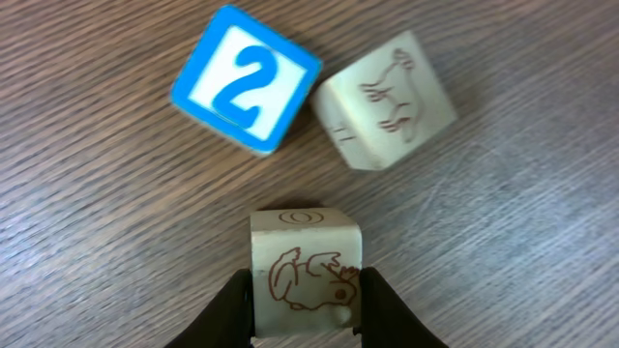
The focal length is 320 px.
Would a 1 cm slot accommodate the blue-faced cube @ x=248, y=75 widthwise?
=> No.
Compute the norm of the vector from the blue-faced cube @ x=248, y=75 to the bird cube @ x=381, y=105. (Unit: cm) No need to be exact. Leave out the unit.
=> 4
